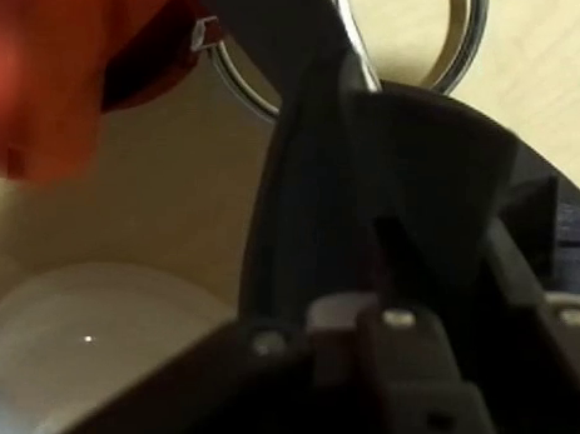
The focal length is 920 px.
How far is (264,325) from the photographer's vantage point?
0.122m

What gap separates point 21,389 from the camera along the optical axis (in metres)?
0.532

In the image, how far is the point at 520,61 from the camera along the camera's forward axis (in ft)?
1.566

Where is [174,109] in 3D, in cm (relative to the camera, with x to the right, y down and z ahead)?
(-6.3, -5.9, 49.7)

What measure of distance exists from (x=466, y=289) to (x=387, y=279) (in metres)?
0.016

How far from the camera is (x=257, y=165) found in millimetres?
508

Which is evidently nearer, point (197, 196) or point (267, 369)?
point (267, 369)

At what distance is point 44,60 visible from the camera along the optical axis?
1.255 feet

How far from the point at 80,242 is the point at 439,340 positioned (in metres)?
0.433

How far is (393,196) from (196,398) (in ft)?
0.243

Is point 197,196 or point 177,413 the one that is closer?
point 177,413

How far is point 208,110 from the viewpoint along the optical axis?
49.6 cm

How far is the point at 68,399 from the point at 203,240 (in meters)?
0.120

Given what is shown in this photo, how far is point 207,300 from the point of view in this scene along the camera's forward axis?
21.12 inches

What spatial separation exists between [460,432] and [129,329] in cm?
44.4

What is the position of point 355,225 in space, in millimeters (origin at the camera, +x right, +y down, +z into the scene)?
(12, 2, 177)

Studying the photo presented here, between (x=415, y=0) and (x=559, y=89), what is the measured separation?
0.294 ft

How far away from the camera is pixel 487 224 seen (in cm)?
16.3

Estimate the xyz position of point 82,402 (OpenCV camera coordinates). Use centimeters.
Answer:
(-12.0, 10.6, 52.9)

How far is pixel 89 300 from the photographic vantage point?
52.6cm
